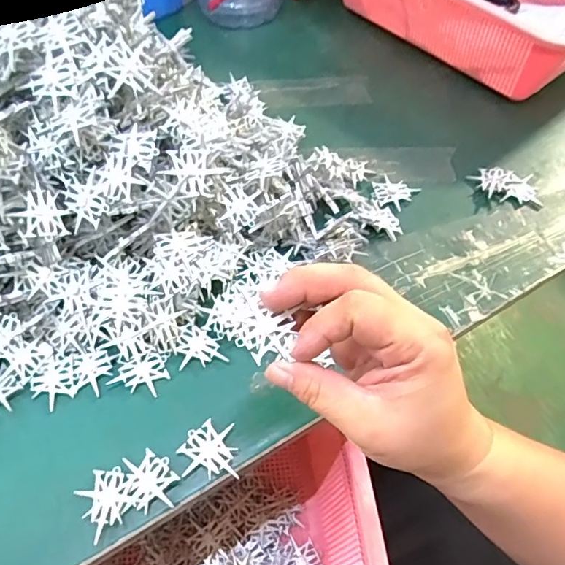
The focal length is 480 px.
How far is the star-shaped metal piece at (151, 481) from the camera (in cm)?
28.6
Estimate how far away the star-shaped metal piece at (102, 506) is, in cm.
28.1
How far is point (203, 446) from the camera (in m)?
0.29
